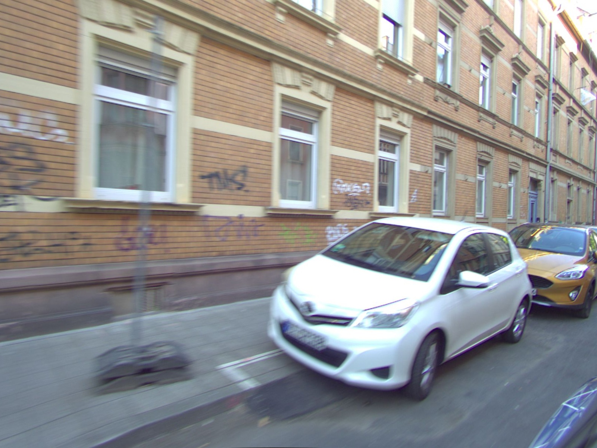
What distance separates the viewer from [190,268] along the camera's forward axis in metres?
5.36

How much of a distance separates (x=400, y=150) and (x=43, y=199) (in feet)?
26.2

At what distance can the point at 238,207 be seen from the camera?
604 cm

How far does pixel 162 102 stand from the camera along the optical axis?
256 cm

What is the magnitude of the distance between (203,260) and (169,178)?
4.19 ft

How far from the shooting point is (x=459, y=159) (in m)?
11.7

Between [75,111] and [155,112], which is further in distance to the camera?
[75,111]

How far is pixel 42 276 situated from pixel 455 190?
10.9 metres

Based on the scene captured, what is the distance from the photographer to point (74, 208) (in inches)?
171

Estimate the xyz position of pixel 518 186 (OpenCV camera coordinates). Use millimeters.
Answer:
(9076, -1496, 15882)

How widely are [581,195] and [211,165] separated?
2642 cm

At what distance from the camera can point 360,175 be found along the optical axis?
27.1ft

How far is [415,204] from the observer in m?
9.96

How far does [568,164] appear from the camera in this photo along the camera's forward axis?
68.3 feet

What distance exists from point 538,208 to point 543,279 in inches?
561

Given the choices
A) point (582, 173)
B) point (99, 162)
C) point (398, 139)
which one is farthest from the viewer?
point (582, 173)

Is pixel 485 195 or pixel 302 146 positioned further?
pixel 485 195

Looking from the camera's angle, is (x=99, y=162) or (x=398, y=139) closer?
(x=99, y=162)

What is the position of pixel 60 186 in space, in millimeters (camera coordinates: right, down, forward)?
(-2833, -429, 4238)

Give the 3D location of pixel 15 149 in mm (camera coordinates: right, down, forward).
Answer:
(-3138, -795, 3923)

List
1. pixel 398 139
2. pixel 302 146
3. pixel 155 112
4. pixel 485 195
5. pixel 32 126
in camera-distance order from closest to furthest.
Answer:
1. pixel 155 112
2. pixel 32 126
3. pixel 302 146
4. pixel 398 139
5. pixel 485 195

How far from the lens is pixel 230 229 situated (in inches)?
234

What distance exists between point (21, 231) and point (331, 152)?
18.0 feet
